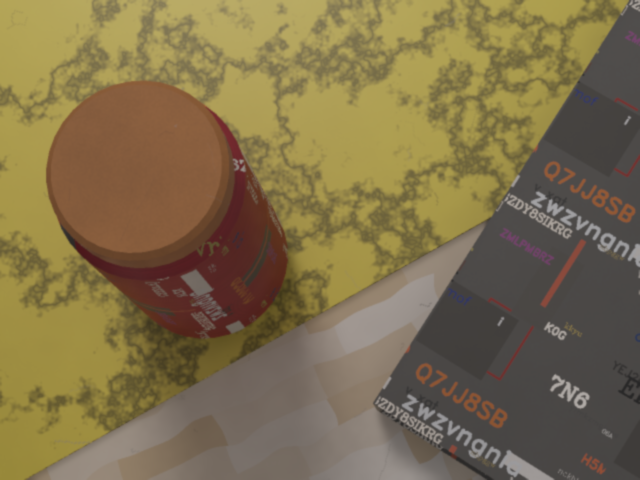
The image puts the jar at 167,208 at a depth of 54 cm.
The camera sees the spot at pixel 247,230 at a depth of 58 cm.
Between the jar at 167,208 and the spot at pixel 182,113, the distance is 3 cm.
When the spot at pixel 315,393 and the spot at pixel 71,139 are compared by distance to the camera, the closer is the spot at pixel 71,139.
